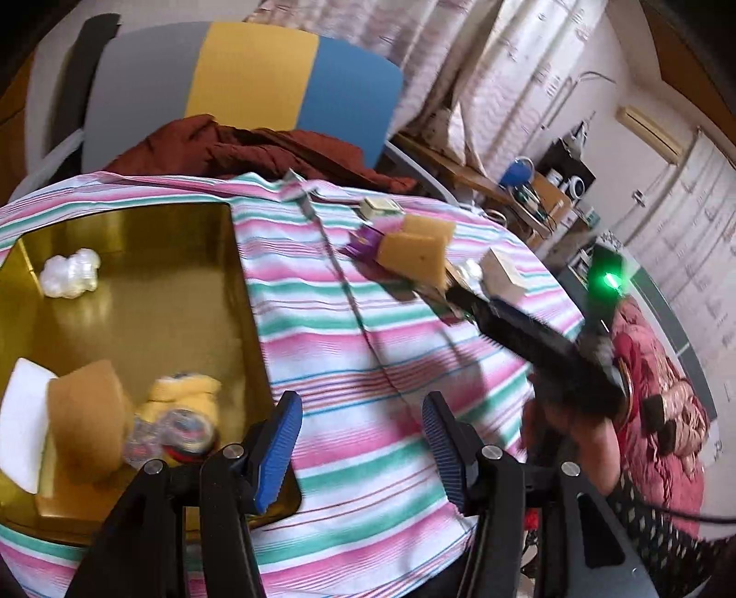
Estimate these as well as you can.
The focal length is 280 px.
The cluttered shelf at (x=543, y=189) is at a depth of 1771 millimeters.
Of the two, point (x=491, y=213) and the striped cloth at (x=368, y=368), the farther is point (x=491, y=213).
The estimated depth of the rust-red garment at (x=258, y=152) from the camera is 452 millimeters.
